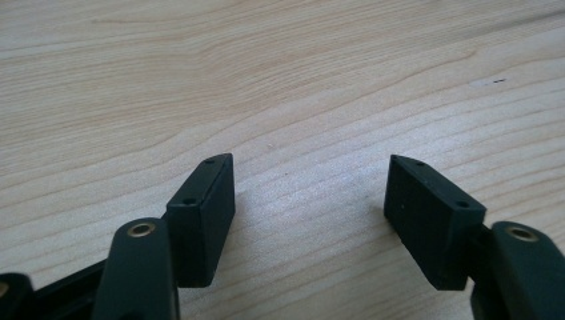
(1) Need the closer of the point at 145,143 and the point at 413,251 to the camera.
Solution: The point at 413,251
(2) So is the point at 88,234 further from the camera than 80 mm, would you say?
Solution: Yes
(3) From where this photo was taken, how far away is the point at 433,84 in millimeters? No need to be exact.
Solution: ~140 mm
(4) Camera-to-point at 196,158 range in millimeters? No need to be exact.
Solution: ~119 mm
